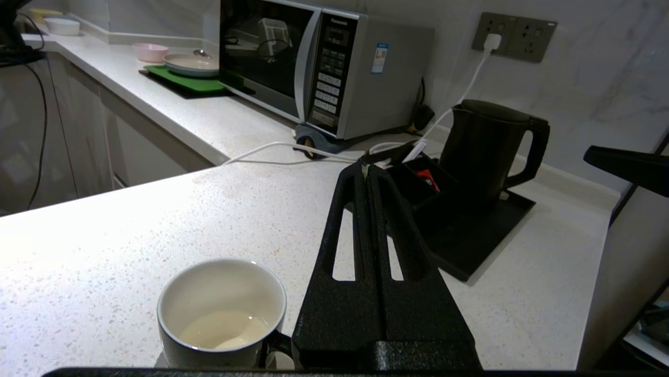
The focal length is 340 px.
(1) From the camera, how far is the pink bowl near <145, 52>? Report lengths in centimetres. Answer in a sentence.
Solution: The distance from the camera to the pink bowl near <145, 52> is 118.3 centimetres.
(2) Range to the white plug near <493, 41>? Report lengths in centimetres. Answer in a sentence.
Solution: The distance from the camera to the white plug near <493, 41> is 81.2 centimetres.
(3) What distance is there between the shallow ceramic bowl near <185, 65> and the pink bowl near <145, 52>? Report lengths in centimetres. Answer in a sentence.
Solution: In the real scene, the shallow ceramic bowl near <185, 65> and the pink bowl near <145, 52> are separated by 25.2 centimetres, point to point.
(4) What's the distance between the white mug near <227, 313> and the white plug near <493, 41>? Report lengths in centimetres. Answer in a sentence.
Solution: The distance from the white mug near <227, 313> to the white plug near <493, 41> is 83.5 centimetres.
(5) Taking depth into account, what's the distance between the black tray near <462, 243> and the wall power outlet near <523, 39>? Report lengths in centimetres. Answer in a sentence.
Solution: The 3D distance between the black tray near <462, 243> and the wall power outlet near <523, 39> comes to 55.5 centimetres.
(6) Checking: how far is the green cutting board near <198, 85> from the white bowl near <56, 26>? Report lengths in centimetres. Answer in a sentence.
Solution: The straight-line distance between the green cutting board near <198, 85> and the white bowl near <56, 26> is 86.4 centimetres.
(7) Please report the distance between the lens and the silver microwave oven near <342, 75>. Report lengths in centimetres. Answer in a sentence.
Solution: Measured from the camera, the silver microwave oven near <342, 75> is 70.9 centimetres away.
